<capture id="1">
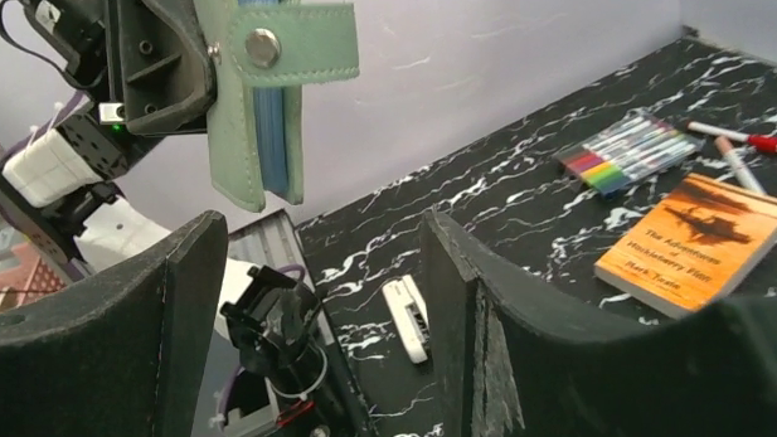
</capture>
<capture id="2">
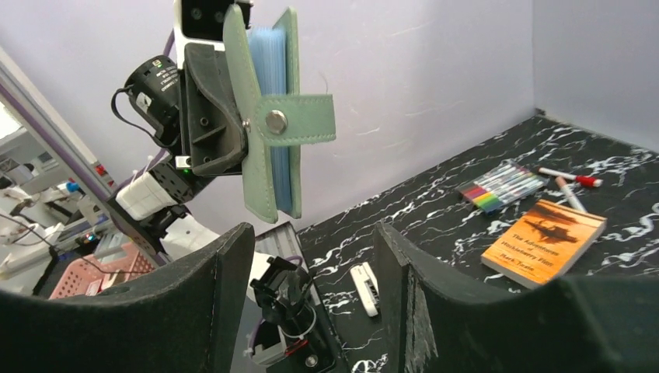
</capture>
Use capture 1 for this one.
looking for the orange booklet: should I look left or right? Right
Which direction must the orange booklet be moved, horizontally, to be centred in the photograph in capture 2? Left
